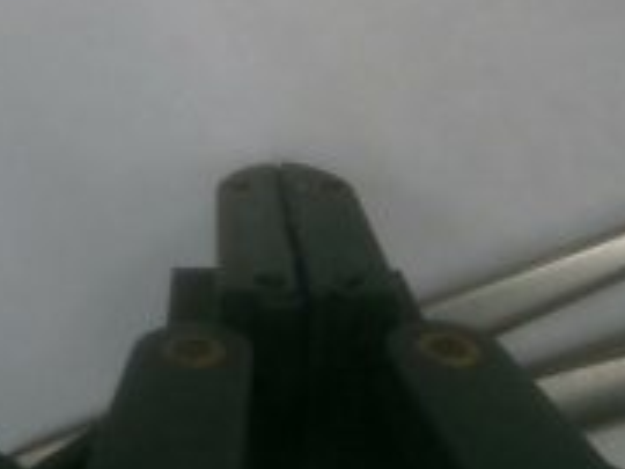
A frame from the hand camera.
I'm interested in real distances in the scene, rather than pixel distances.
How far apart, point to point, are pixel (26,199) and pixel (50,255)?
9 millimeters or so.
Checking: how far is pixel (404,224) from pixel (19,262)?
58 millimeters
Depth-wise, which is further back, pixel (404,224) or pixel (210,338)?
I'd go with pixel (404,224).
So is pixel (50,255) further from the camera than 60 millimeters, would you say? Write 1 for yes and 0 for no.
1
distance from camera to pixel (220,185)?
I'd estimate 104 millimeters.
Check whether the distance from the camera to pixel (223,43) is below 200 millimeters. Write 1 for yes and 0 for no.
1
